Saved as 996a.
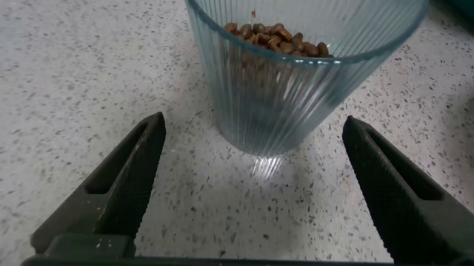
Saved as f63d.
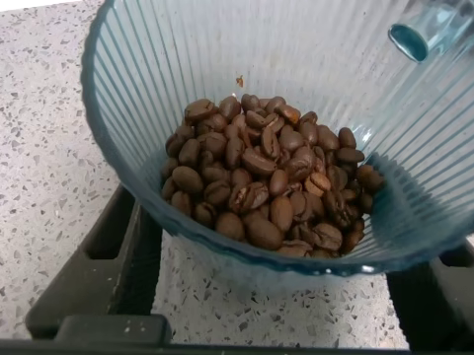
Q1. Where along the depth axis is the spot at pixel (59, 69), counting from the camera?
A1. I'd say 19.4 centimetres.

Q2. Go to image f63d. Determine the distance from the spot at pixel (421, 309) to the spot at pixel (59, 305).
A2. Estimated: 8.7 centimetres.

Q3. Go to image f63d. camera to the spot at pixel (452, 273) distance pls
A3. Around 7.7 centimetres.

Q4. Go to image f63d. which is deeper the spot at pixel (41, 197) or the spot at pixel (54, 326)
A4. The spot at pixel (41, 197).

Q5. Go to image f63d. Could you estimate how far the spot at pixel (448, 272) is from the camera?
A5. It's about 7.7 centimetres away.

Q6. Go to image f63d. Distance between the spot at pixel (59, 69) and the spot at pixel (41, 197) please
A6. Around 8.5 centimetres.

